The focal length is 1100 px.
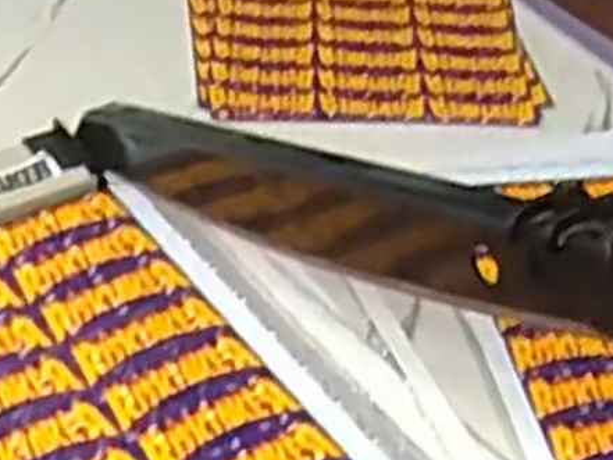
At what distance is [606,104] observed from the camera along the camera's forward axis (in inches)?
25.04

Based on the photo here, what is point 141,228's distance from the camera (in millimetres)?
478

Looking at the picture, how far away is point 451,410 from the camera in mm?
456

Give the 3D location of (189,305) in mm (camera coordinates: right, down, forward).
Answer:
(-47, 31, 446)

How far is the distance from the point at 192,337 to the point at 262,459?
66mm

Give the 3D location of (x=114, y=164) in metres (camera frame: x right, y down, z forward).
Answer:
(-0.087, -0.030, 0.506)

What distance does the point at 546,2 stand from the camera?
146.8cm

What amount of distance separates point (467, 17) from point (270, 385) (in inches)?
13.92

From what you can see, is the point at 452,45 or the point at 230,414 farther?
the point at 452,45

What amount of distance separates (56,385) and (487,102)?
0.315 meters

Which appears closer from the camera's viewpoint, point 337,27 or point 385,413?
point 385,413

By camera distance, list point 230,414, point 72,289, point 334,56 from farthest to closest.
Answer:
point 334,56 > point 72,289 > point 230,414

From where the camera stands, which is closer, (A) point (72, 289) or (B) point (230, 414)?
(B) point (230, 414)

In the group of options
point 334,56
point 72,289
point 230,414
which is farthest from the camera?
point 334,56

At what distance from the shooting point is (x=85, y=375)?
417mm

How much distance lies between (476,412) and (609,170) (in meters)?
0.192

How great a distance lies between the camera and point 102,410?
40.3 cm

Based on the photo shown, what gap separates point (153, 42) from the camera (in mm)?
654

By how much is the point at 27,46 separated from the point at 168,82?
0.091 metres

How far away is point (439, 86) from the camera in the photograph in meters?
0.638

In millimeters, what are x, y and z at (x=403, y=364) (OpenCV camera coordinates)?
(42, 59, 475)

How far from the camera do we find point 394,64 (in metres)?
0.655

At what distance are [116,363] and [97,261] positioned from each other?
5.5cm
